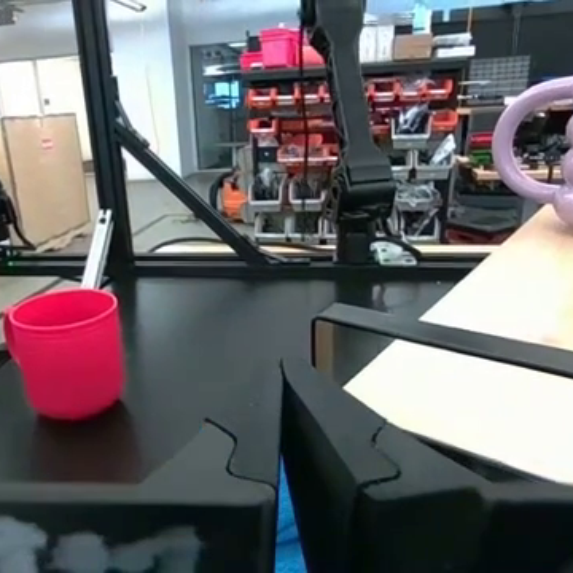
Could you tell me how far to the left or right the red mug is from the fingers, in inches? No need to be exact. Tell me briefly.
Should be 5 inches to the left.
